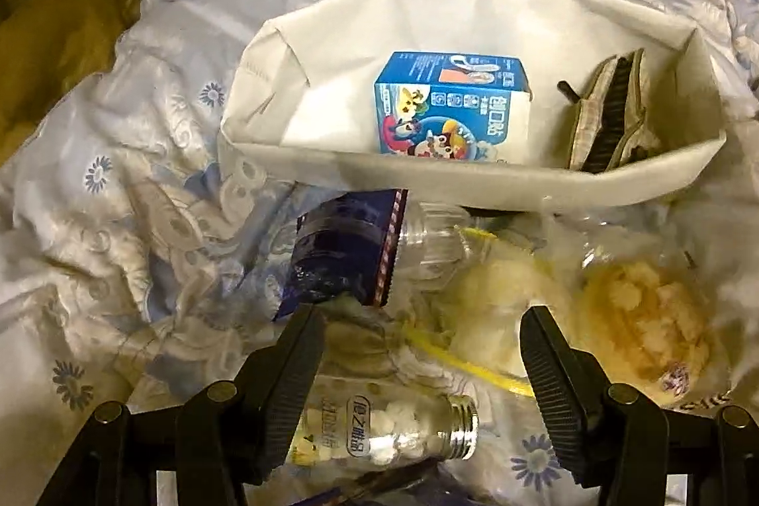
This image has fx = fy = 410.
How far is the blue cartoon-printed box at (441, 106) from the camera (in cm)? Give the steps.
Physical size: about 10.1 cm
Endpoints: (375, 103), (529, 110)
Size in the image = sqrt((529 - 375)^2 + (110 - 103)^2) = 154 px
Distance = focal length * physical size / size in the image = 410 * 10.1 / 154 = 26.9 cm
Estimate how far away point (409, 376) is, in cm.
18.3
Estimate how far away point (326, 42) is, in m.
0.309
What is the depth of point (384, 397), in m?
0.144
